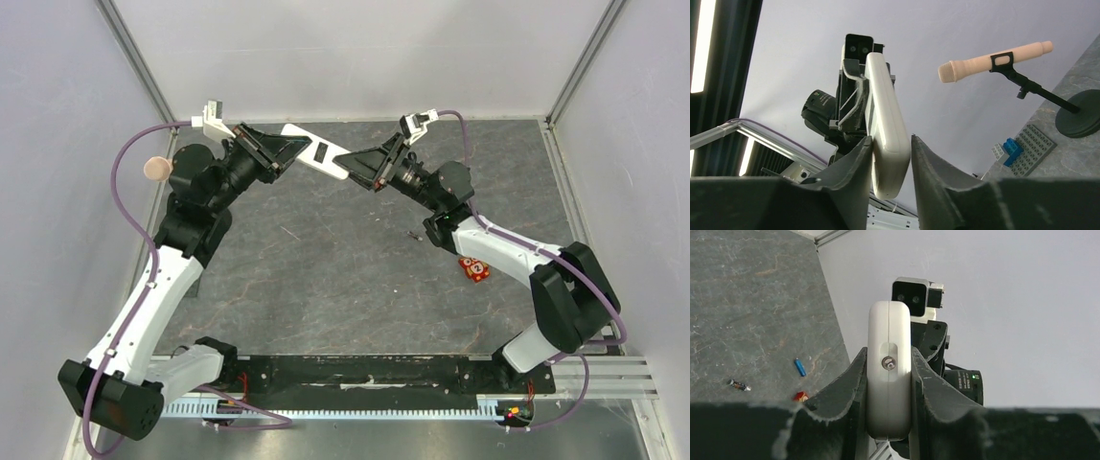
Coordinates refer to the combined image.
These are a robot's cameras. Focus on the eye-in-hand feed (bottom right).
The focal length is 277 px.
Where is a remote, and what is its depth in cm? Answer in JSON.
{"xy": [889, 330], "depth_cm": 11.0}
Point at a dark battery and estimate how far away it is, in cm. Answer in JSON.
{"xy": [738, 385], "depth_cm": 49.3}
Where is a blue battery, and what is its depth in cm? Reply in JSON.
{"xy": [800, 366], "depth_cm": 65.3}
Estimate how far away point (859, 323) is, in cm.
93.4
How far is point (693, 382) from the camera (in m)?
0.431
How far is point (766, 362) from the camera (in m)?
0.576
